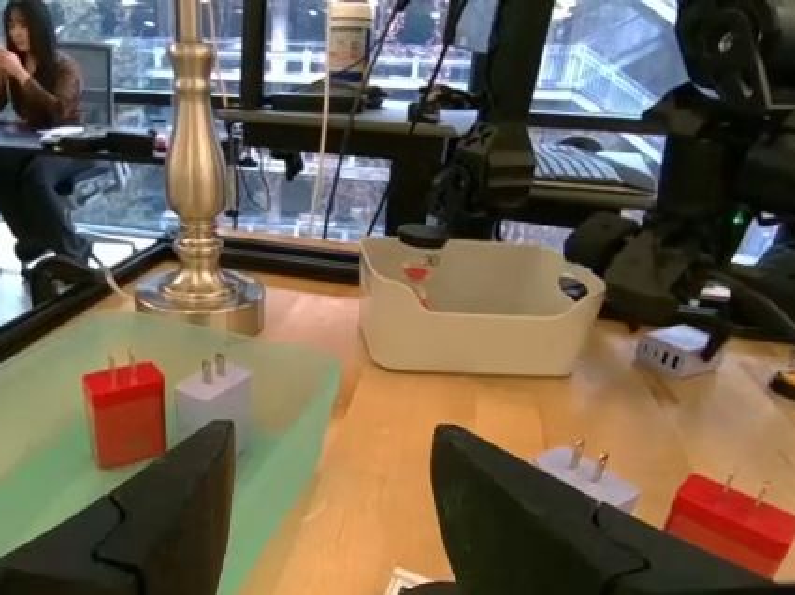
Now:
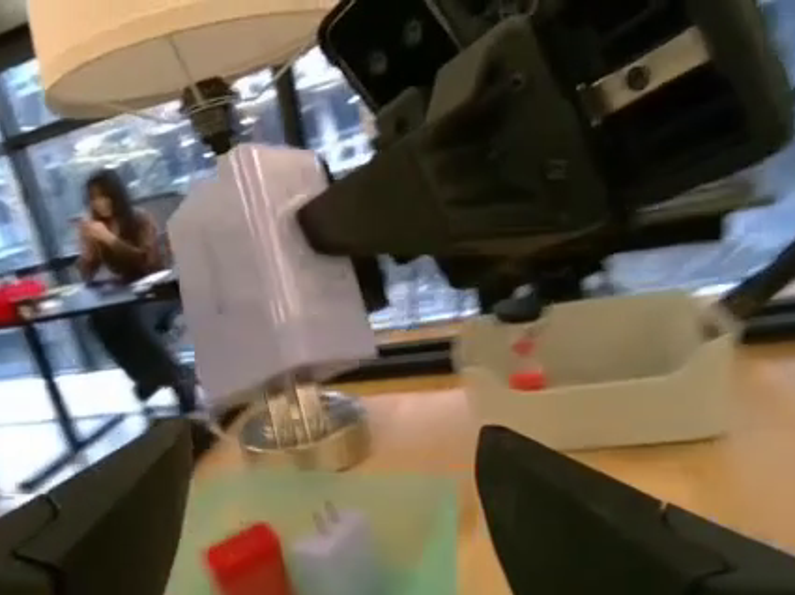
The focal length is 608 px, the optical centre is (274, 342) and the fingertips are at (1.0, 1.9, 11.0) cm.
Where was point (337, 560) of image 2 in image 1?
[217, 407]
